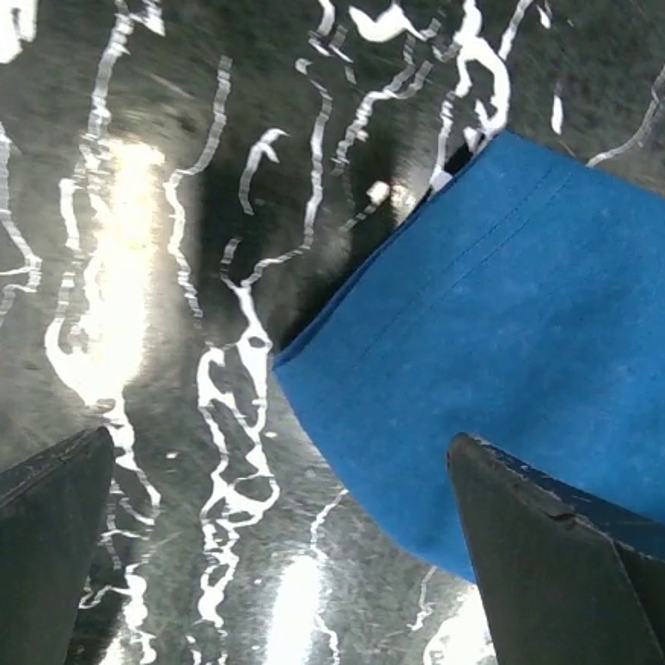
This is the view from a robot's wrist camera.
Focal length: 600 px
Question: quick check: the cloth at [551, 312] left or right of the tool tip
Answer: Right

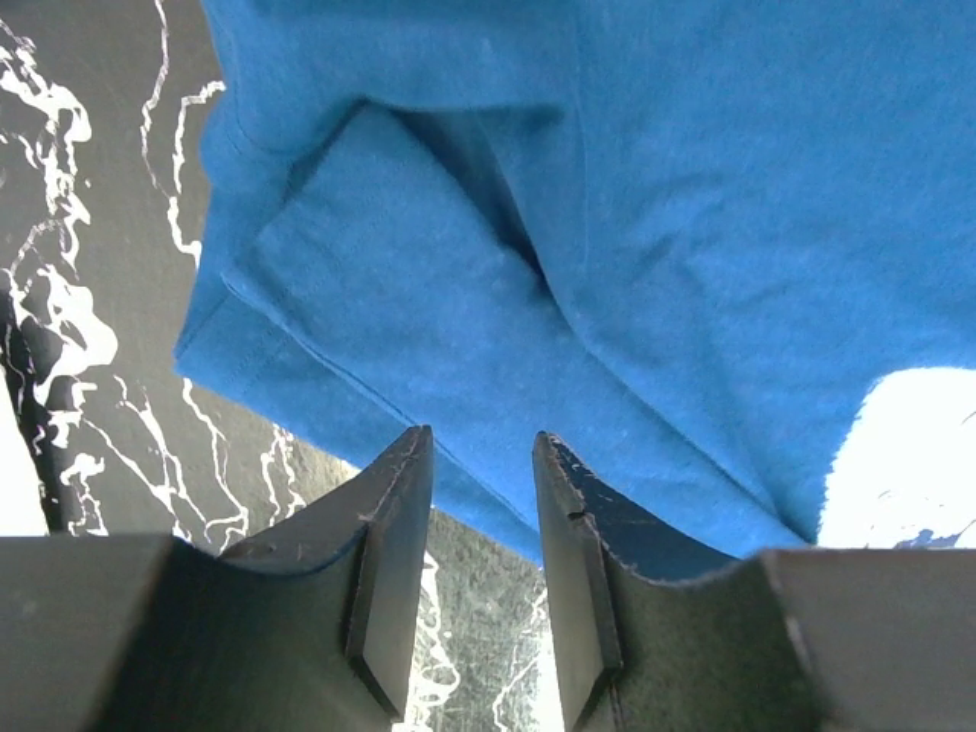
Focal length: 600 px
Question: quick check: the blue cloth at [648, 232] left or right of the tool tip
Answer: Right

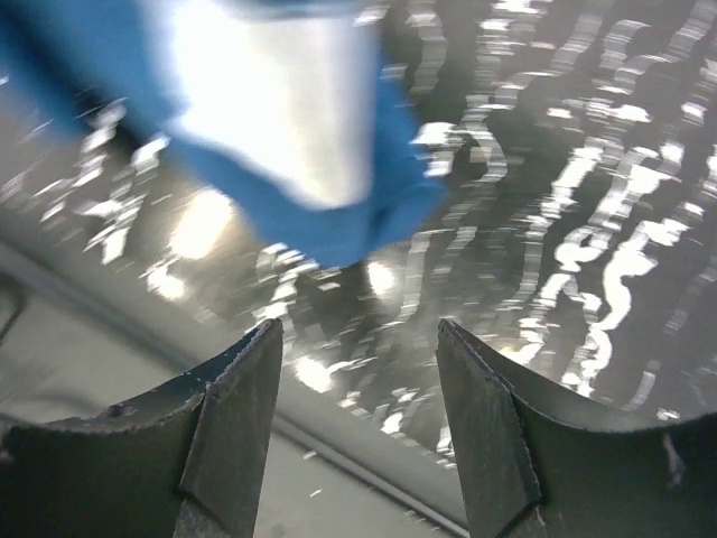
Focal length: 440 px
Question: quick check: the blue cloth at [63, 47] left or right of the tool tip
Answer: Left

